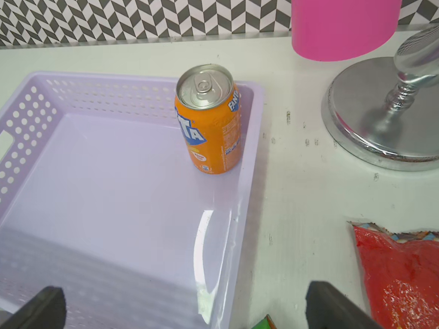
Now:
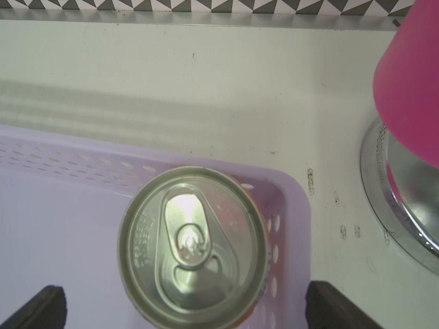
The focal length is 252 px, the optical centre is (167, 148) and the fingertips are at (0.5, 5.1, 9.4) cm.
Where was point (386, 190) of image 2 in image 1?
[332, 114]
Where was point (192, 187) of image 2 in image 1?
[205, 72]
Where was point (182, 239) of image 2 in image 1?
[200, 85]
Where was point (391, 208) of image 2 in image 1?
[334, 124]
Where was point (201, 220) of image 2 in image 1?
[208, 80]
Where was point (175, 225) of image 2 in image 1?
[198, 82]
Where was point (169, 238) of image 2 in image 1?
[195, 86]
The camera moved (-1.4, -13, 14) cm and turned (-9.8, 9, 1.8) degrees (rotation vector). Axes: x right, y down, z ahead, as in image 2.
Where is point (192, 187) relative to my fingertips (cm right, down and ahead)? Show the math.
In image 1: (205, 72)
Lens distortion: small, but non-square pixels can throw off triangulation
Estimated depth ~ 10.1 cm
Right of the camera = (x - centre x) * depth / focal length = (192 - 167) * 10.1 / 252 = 1.0 cm
Down from the camera = (y - centre y) * depth / focal length = (187 - 148) * 10.1 / 252 = 1.6 cm
From the fingertips = (right, down, depth) - fingertips = (1.0, 1.6, 10.1) - (0.5, 5.1, 9.4) = (0.5, -3.5, 0.7) cm
Between the fingers? no
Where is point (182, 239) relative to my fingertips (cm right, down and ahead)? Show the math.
In image 1: (200, 85)
Lens distortion: small
Without the rotation = (200, 85) rotated by (9.8, -9, -1.8) degrees = (158, 37)
Parallax in y = 37 - 239 = -202 px
Pixels from centre = 37 - 148 = -111 px
Depth = (focal length * move down - pixels from centre * move ahead) / parallax = (252 * (-13) - (-111) * 14) / (-202) = (-3276 - (-1554)) / (-202) = -1722 / (-202) = 8.5 cm
Right of the camera ~ 0.5 cm
Down from the camera ~ 2.9 cm
From the fingertips = (right, down, depth) - fingertips = (0.5, 2.9, 8.5) - (0.5, 5.1, 9.4) = (0.0, -2.2, -0.9) cm
Between the fingers? no
